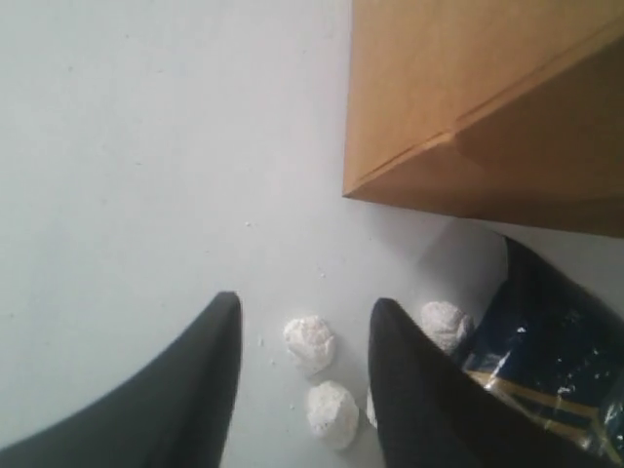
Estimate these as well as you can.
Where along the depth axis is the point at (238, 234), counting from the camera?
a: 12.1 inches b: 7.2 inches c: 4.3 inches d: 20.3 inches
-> b
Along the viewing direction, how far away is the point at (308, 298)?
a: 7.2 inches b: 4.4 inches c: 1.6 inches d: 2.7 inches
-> a
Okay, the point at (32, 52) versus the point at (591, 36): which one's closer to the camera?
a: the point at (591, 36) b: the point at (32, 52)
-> a
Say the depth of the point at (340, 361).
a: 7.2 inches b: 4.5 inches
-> a
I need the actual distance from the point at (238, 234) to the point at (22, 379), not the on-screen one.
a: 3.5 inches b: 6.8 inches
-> a
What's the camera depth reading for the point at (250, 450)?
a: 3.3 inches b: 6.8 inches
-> b
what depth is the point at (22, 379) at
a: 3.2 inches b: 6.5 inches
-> b
